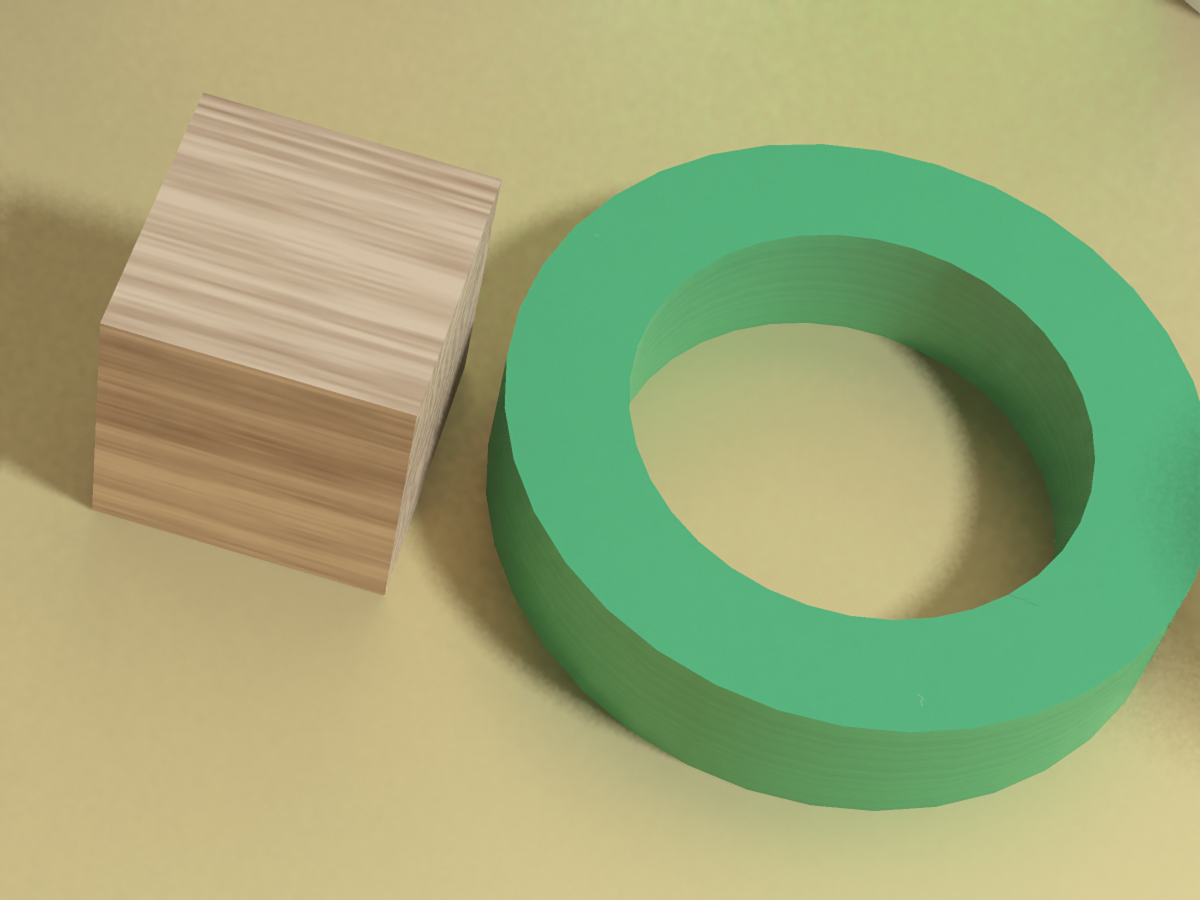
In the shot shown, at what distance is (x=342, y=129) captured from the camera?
0.56 meters

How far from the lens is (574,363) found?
20.00 inches

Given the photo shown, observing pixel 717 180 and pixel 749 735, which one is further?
pixel 717 180

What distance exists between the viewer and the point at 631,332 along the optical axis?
1.684 ft

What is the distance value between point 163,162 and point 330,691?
0.358 feet

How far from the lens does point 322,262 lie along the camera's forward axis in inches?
18.93

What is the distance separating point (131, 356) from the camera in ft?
1.55

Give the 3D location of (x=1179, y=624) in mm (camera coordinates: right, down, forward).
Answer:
(95, 29, 526)

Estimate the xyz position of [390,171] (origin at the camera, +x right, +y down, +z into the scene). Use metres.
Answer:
(-0.032, -0.043, 0.493)

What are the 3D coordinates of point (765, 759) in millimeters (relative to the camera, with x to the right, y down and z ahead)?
(25, 47, 487)

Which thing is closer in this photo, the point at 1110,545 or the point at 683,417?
the point at 1110,545

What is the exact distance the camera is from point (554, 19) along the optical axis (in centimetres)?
58.4

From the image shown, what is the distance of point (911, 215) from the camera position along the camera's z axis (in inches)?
21.15

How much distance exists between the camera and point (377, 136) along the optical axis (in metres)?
0.56

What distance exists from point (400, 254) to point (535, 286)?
38 mm

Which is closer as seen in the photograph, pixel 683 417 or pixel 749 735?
pixel 749 735

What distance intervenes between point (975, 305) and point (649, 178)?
59 mm

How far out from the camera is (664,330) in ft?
1.74

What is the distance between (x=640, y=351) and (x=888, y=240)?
0.05 meters

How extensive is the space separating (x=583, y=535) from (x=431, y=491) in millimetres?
39

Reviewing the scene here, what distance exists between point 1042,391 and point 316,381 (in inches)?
5.22
